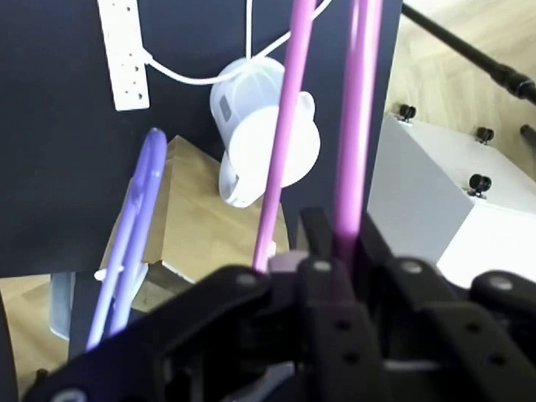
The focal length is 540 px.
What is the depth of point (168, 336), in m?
0.100
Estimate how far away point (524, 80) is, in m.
0.855
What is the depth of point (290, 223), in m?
1.010
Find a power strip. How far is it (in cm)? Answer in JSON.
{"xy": [129, 88], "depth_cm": 80.5}
